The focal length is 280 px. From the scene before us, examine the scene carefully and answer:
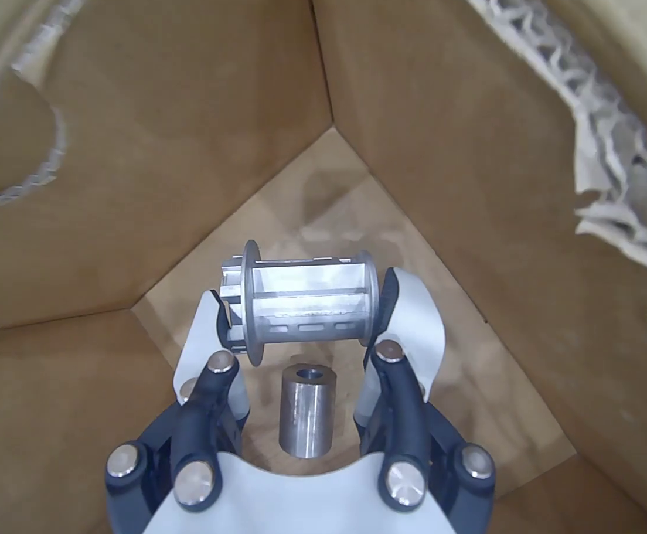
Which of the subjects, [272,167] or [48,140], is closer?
[48,140]

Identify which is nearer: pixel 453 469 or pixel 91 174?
pixel 453 469

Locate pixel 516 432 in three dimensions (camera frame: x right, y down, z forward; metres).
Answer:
(0.132, 0.113, 0.187)

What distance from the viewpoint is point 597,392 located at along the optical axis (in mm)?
105

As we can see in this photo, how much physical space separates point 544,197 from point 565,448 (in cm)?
21.3

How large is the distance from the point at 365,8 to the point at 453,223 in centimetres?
8.8

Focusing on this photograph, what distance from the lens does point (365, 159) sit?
7.49 inches

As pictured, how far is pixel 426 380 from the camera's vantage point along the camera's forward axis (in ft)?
0.272

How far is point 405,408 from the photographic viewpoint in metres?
0.068

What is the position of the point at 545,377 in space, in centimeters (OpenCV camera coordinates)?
(12.2, 6.1, 15.2)

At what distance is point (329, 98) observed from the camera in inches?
6.64

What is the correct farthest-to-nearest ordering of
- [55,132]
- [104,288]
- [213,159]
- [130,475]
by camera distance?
[104,288]
[213,159]
[55,132]
[130,475]

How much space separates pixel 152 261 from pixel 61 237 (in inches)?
2.82

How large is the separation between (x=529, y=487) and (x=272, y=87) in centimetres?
29.1

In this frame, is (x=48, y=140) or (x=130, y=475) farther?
(x=48, y=140)

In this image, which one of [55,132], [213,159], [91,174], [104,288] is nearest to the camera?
[55,132]

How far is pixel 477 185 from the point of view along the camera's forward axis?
3.63 inches

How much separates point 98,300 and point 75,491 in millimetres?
109

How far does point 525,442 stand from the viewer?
0.610 ft

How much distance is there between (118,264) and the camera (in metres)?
0.166

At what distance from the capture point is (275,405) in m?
0.212

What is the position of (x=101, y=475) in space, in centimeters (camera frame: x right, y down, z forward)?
(-11.6, 10.9, 13.7)

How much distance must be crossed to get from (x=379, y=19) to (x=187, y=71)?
6.6 cm
